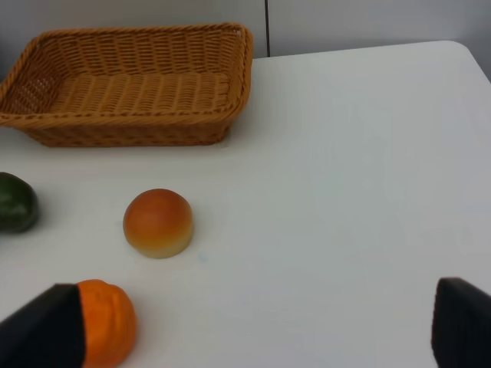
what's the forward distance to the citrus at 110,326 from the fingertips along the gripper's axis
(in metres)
approximately 0.181 m
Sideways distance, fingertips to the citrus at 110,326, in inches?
left: 3.8 in
